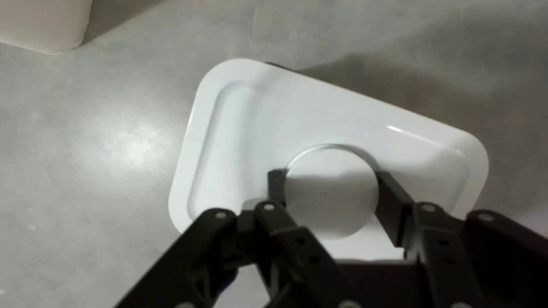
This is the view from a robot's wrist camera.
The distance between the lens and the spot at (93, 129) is 13.5 inches.
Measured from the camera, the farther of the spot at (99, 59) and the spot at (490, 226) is the spot at (99, 59).
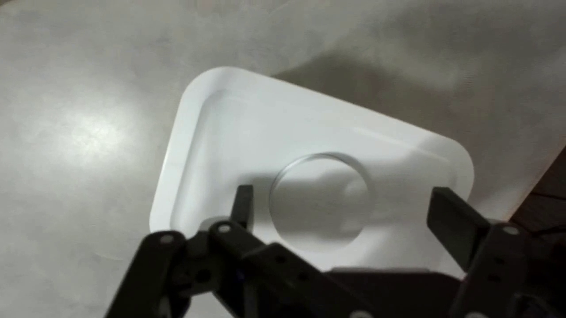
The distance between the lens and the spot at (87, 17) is 11.2 inches.
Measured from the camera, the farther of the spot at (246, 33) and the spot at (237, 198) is the spot at (246, 33).
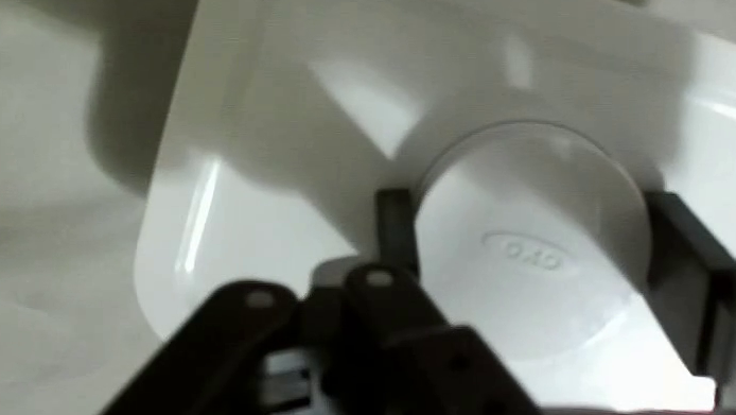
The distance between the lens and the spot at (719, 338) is 5.2 inches.
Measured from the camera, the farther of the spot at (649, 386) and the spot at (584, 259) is the spot at (649, 386).
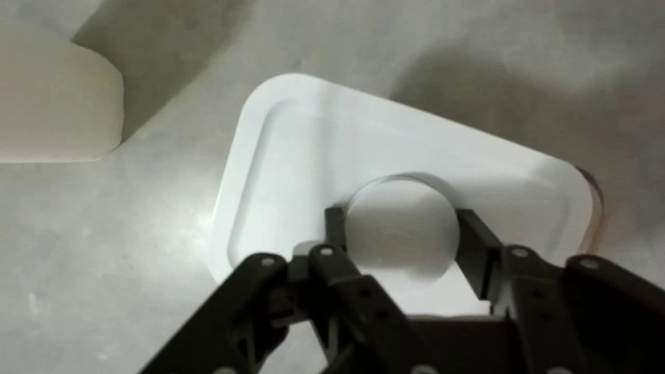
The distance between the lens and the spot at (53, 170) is 14.4 inches.
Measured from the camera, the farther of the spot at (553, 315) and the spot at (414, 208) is the spot at (414, 208).
